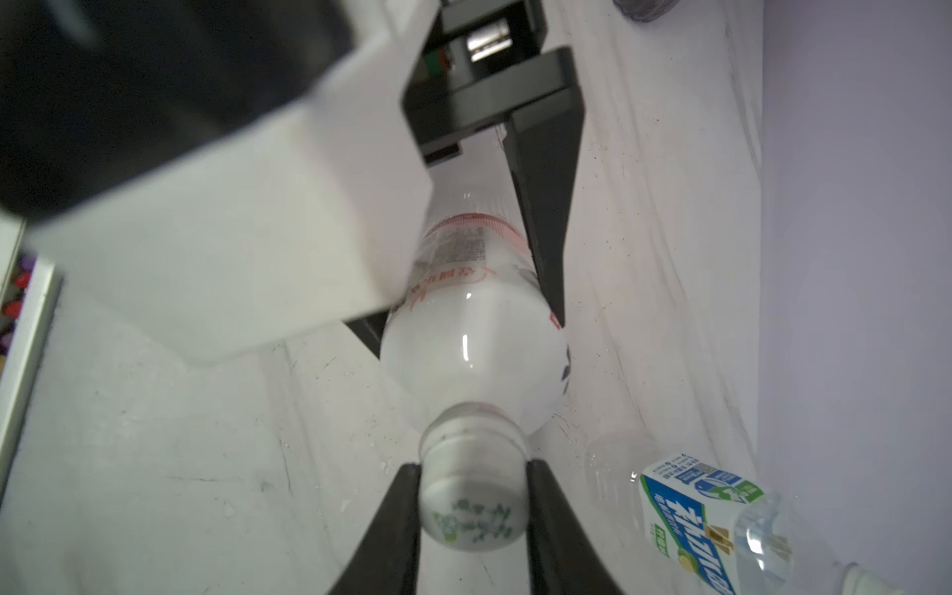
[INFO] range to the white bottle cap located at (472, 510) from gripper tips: 0.6 in
